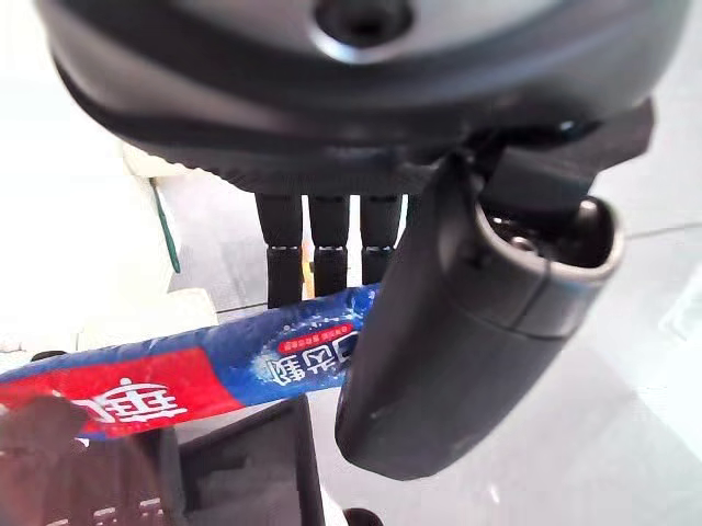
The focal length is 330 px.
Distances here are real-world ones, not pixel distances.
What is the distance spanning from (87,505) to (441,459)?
0.496 ft

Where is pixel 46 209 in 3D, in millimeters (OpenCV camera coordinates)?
(-380, -81, 407)

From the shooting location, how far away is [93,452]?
138mm

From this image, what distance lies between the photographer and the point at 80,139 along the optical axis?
1.471 feet

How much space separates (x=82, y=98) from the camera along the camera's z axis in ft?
0.207

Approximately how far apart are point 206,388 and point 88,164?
0.520 meters

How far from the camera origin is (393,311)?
66 mm

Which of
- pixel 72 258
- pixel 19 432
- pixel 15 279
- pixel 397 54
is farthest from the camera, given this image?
pixel 72 258

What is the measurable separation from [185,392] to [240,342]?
25 millimetres

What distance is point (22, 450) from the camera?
117 mm

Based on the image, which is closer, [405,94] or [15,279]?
[405,94]

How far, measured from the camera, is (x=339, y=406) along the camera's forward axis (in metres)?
0.089

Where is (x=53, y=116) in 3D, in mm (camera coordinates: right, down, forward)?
(-389, -205, 424)

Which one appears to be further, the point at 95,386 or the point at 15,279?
the point at 15,279

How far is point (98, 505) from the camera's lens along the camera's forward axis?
5.37 inches

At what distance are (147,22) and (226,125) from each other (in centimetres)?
1.7

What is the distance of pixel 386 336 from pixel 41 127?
585mm

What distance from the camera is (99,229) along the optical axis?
412 millimetres

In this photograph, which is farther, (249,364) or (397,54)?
(249,364)

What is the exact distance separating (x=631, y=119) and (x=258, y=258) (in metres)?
0.745

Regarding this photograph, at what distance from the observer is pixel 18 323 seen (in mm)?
276

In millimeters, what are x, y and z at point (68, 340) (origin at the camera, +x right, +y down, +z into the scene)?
(-291, 67, 338)

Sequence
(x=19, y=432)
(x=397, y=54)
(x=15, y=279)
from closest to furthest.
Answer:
(x=397, y=54) → (x=19, y=432) → (x=15, y=279)
